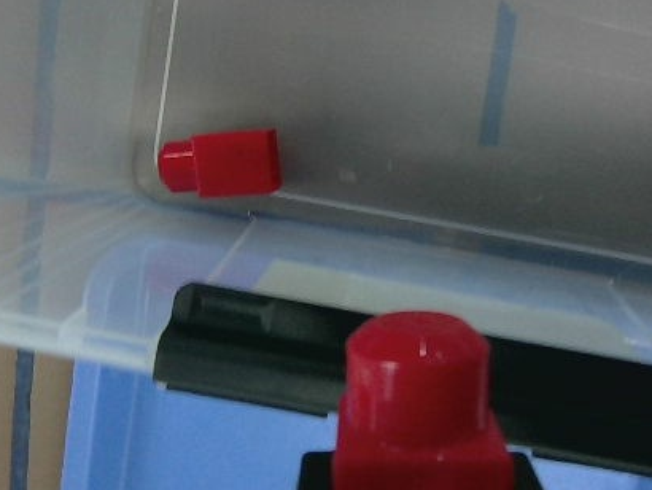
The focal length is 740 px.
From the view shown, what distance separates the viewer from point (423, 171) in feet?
1.256

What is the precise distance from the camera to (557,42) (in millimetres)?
365

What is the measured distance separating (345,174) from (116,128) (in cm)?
12.4

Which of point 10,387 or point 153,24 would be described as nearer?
point 153,24

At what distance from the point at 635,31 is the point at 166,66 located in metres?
0.241

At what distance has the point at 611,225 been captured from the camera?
0.379 meters

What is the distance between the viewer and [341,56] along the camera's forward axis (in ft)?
1.235

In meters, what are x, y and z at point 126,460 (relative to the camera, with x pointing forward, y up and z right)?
(0.428, -0.122, -0.113)

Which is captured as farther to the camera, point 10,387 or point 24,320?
point 10,387

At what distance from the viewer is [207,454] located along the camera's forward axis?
0.425 meters

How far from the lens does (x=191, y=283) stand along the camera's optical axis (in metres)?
0.239

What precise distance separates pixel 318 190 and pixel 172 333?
0.569 ft

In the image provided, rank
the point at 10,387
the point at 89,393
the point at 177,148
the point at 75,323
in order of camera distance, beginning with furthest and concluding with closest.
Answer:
the point at 10,387, the point at 89,393, the point at 177,148, the point at 75,323

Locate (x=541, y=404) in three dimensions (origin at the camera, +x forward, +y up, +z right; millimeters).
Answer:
(224, -49, 66)

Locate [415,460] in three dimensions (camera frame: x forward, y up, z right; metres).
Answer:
(0.134, -0.039, 0.016)

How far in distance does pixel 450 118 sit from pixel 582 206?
83mm

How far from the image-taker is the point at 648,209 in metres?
0.376

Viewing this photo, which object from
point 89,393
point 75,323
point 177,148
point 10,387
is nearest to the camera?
point 75,323

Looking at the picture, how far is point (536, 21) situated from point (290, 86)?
130mm

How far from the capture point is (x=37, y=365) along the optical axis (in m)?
0.427

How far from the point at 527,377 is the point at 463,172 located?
0.174 m

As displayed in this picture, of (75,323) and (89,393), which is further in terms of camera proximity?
(89,393)

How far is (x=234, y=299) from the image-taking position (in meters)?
0.237
